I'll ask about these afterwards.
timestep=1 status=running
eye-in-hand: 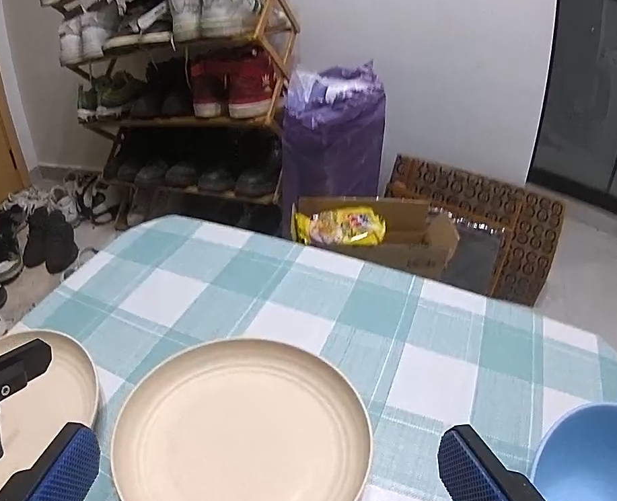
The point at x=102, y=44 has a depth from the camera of 85.6 cm.
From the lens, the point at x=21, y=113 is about 162.8 cm away.
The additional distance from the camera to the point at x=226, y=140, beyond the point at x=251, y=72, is 26.8 cm.
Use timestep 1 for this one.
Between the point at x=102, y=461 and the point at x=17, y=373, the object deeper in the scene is the point at x=102, y=461.
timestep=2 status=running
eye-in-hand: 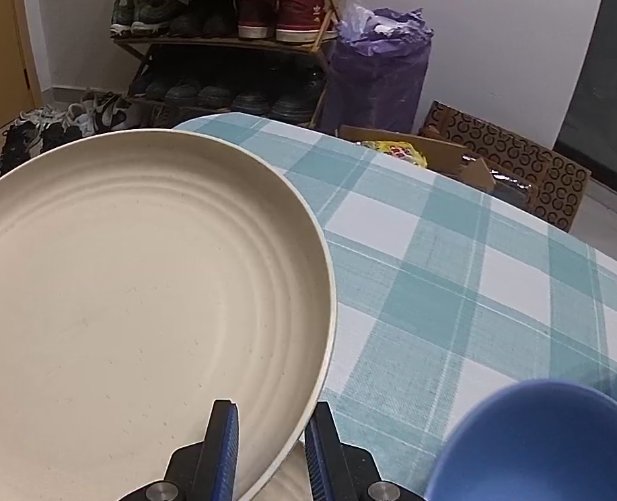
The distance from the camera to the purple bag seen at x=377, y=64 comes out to 78.3 cm.
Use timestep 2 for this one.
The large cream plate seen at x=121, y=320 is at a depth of 15.1 cm.
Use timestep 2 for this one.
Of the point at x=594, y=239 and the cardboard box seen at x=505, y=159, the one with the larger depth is the point at x=594, y=239.
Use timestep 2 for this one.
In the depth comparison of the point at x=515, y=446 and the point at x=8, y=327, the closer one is the point at x=8, y=327.
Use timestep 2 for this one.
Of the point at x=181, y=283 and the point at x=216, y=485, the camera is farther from the point at x=181, y=283.
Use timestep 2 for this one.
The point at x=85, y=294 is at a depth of 15.6 cm.
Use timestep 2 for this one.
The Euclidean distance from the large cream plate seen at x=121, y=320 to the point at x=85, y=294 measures 2.3 cm.
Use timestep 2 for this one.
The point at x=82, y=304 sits 15.3 cm from the camera.
